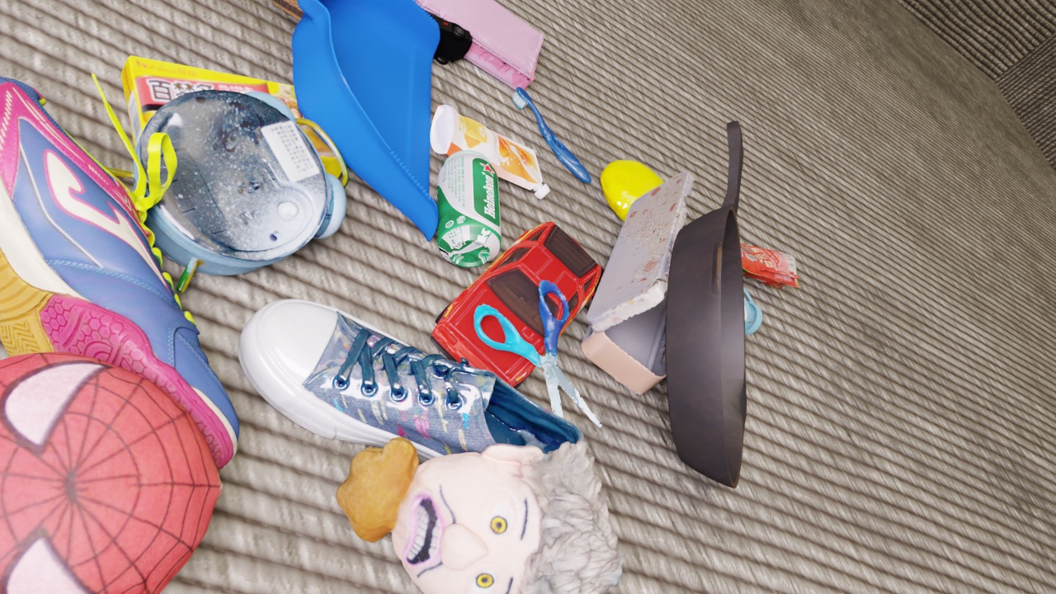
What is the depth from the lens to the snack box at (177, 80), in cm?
56.9
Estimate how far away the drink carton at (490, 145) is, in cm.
72.9
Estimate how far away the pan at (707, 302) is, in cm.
65.8
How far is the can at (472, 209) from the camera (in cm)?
63.8
